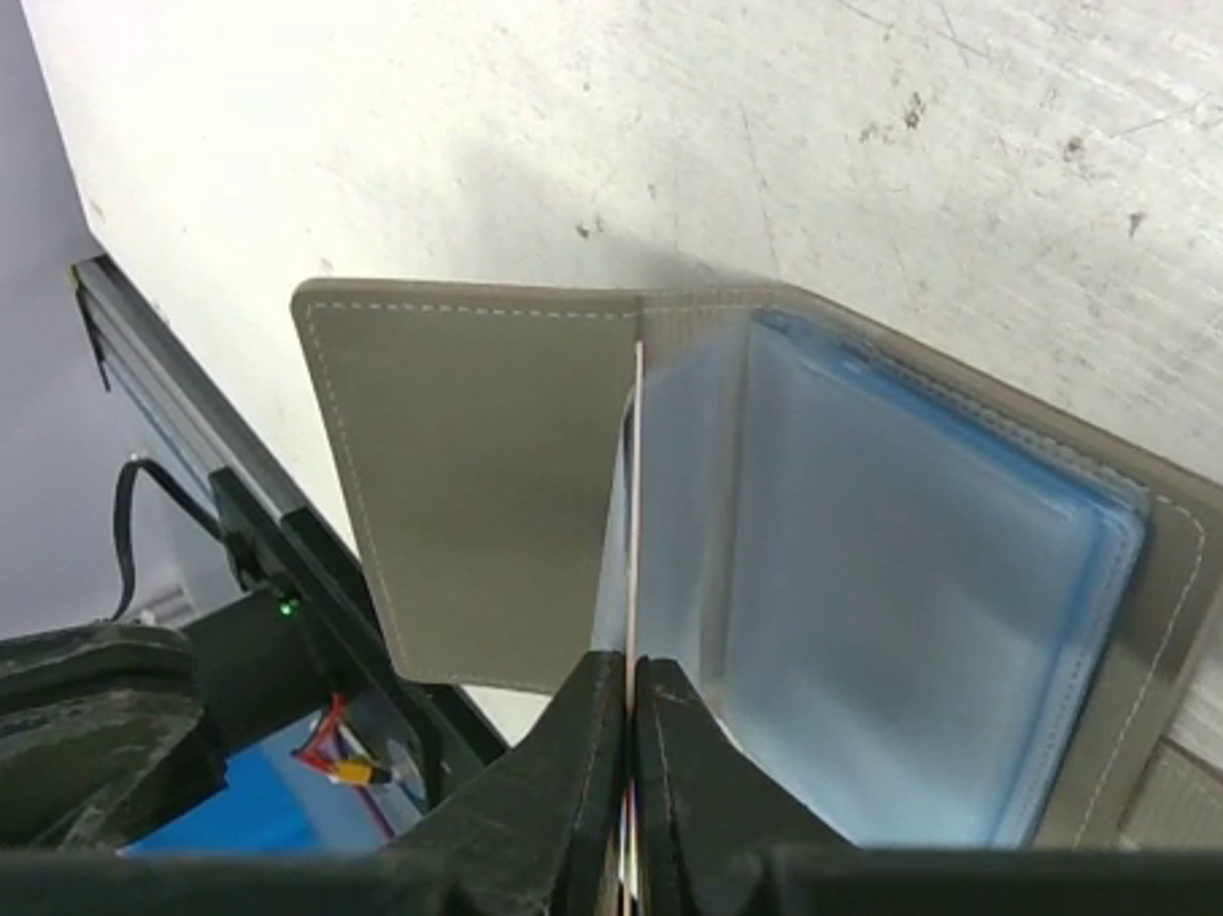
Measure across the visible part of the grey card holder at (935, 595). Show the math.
True size ≈ 14.0 cm
Opposite edges: (314, 377), (1178, 695)
Size in the image = sqrt((1178 - 314)^2 + (695 - 377)^2) = 921 px
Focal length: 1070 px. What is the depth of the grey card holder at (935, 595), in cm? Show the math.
Depth = focal length * true size / size in the image = 1070 * 14.0 / 921 = 16.3 cm
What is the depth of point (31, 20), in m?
0.476
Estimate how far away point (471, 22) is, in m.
0.211
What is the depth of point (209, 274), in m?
0.424
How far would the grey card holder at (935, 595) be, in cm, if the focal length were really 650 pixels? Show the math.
Depth = focal length * true size / size in the image = 650 * 14.0 / 921 = 9.9 cm
